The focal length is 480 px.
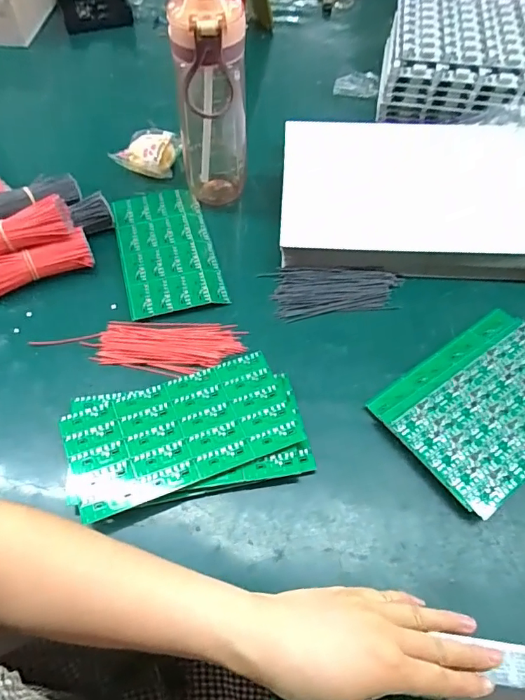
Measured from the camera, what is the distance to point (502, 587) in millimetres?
353

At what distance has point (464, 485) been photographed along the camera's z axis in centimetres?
38.6

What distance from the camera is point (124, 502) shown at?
0.367 metres

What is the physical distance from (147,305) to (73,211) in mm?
152

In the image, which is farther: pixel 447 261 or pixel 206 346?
pixel 447 261

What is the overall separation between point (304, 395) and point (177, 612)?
8.97 inches

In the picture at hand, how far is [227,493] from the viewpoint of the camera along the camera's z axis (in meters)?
0.392

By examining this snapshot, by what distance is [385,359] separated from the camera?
1.563 feet

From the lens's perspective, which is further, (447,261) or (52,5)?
(52,5)

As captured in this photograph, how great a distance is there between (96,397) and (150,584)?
0.627 feet

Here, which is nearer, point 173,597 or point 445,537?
point 173,597

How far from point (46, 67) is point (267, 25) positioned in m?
0.387

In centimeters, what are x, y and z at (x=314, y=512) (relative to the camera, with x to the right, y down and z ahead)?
(4.3, 13.6, 38.9)

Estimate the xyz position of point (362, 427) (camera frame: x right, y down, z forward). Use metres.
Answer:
(0.090, 0.071, 0.432)

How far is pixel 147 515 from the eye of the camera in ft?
1.238

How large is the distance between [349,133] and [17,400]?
0.523m

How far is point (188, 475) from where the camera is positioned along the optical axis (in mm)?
383

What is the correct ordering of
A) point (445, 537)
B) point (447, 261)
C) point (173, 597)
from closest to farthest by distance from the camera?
1. point (173, 597)
2. point (445, 537)
3. point (447, 261)

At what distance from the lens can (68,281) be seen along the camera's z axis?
54.0cm

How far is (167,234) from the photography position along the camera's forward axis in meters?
0.563

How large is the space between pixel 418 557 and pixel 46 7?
1028 mm

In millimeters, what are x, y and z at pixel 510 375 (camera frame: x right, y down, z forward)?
(227, 25, 445)

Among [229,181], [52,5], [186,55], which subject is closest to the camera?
[186,55]
